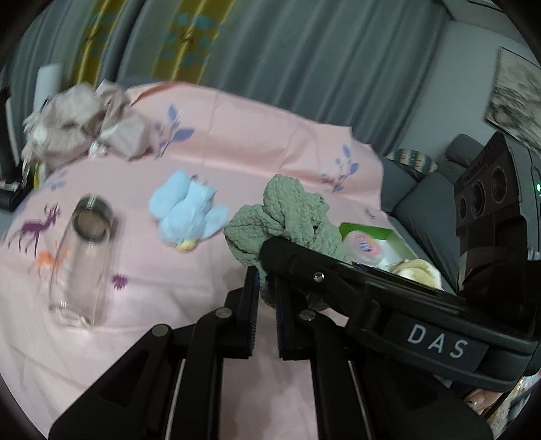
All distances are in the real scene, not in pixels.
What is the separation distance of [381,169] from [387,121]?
0.737 m

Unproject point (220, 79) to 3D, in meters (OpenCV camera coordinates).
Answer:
(-0.242, -0.673, 0.797)

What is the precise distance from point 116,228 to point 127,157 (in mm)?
239

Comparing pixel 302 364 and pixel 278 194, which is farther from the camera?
pixel 302 364

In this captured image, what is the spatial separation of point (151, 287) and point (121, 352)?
93 millimetres

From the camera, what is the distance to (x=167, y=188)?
26.1 cm

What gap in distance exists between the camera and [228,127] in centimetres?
54.0

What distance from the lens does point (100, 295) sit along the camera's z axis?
170mm

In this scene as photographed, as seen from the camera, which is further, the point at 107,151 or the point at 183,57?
the point at 183,57

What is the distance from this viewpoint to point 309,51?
0.789 meters

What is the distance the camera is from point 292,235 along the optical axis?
110mm

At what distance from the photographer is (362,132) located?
1.222 metres

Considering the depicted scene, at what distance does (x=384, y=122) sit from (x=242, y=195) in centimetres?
131.0

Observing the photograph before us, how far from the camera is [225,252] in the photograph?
0.312 metres

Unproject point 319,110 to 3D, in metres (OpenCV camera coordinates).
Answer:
(0.264, -0.615, 1.012)

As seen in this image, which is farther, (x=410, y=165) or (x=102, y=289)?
(x=410, y=165)

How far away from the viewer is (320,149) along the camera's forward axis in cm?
67.2

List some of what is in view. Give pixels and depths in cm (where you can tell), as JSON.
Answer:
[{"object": "clear glass bottle", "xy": [83, 260]}, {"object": "green box", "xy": [375, 237]}, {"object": "light blue plush toy", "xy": [186, 213], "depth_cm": 26.2}, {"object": "crumpled beige garment", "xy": [84, 125]}]
